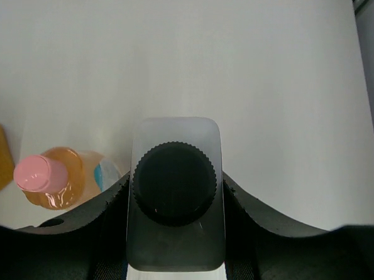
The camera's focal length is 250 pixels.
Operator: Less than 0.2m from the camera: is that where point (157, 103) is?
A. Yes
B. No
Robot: B.
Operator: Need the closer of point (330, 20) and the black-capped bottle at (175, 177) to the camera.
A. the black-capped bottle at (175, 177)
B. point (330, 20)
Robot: A.
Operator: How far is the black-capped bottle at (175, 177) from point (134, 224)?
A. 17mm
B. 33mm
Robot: B.
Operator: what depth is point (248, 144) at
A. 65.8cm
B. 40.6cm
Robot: B.
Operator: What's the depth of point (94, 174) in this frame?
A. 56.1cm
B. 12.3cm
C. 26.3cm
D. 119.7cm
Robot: C.
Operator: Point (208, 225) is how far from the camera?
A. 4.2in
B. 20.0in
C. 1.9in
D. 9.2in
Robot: A.
